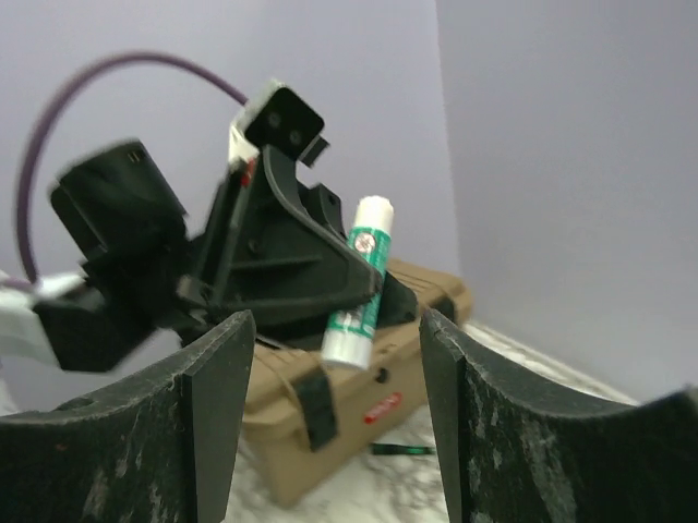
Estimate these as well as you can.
lateral gap to the glue stick near 347,342 = 0.4 cm right.
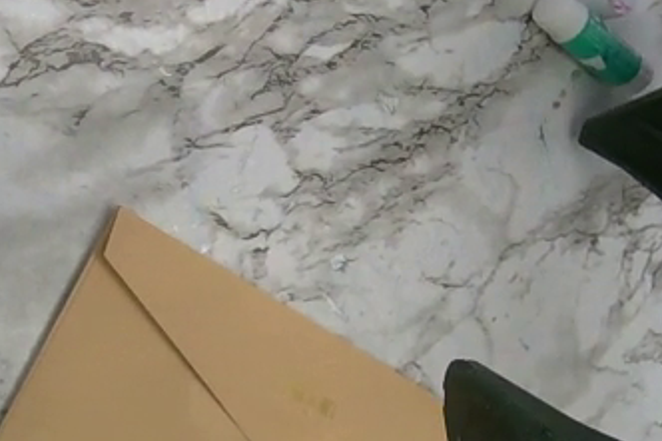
lateral gap to the envelope near 196,434 = 1.2 cm left.
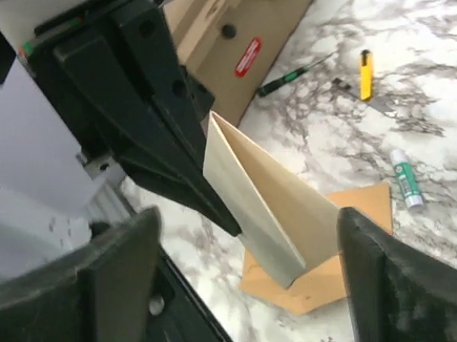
lateral gap to the green glue stick near 404,175 = 17.7 cm right.
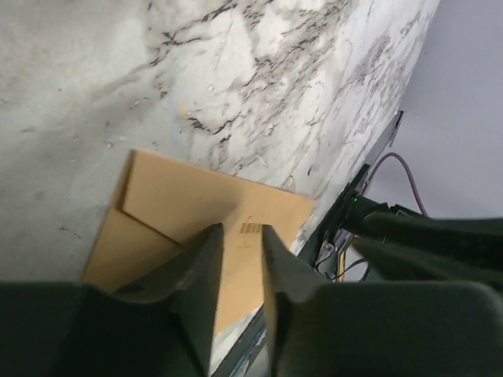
lateral gap to the envelope near 168,199 = 2.4 cm left.
